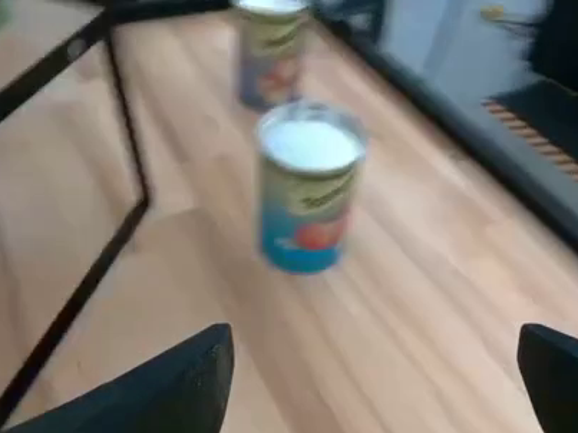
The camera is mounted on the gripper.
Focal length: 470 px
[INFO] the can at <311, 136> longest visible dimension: 5 inches
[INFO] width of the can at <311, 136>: 2 inches
